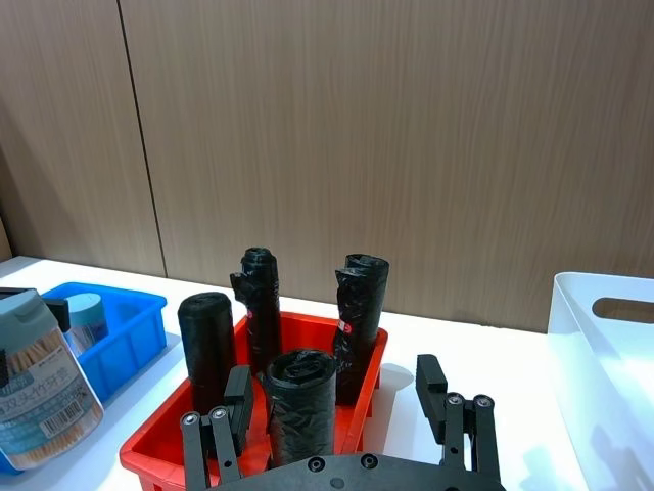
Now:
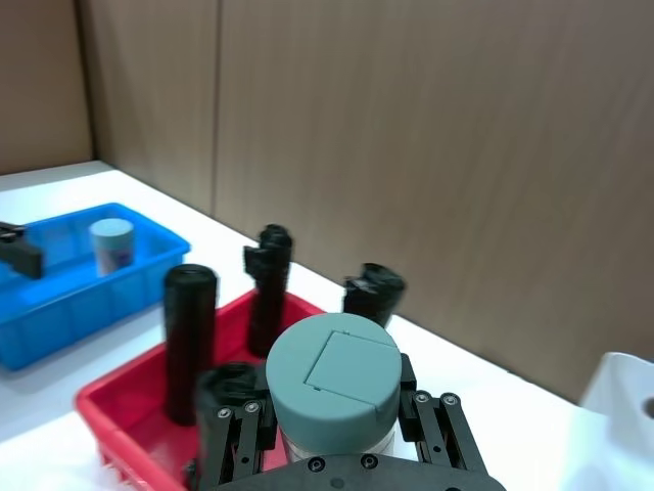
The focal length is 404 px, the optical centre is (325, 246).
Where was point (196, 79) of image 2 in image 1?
[122, 147]
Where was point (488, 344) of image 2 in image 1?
[458, 307]
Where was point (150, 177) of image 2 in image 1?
[88, 257]
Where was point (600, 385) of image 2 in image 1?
[558, 299]
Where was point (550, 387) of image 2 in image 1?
[518, 326]
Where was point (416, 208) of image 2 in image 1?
[364, 208]
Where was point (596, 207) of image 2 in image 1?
[506, 164]
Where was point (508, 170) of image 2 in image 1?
[431, 154]
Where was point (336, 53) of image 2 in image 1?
[258, 93]
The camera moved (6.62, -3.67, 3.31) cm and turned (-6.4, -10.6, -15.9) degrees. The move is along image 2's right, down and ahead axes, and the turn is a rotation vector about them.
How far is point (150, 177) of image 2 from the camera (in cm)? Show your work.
Same point in image 1: (88, 257)
Lens distortion: small
Without the rotation = (88, 257) rotated by (6.4, 10.6, 15.9) degrees = (188, 162)
Parallax in x = 188 - 150 = 38 px
Pixels from centre = 188 - 325 = -137 px
Depth = (focal length * move right - pixels from centre * move ahead) / parallax = (404 * 6.62 - (-137) * 3.31) / 38 = (2674.48 - (-453.47)) / 38 = 3127.95 / 38 = 82.3 cm
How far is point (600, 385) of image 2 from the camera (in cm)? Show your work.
Same point in image 1: (558, 299)
Lens distortion: small
Without the rotation = (558, 299) rotated by (6.4, 10.6, 15.9) degrees = (643, 338)
Parallax in y = 338 - 385 = -47 px
Pixels from centre = 338 - 246 = 92 px
Depth = (focal length * move down - pixels from centre * move ahead) / parallax = (404 * (-3.67) - 92 * 3.31) / (-47) = (-1482.68 - 304.52) / (-47) = -1787.2 / (-47) = 38.0 cm
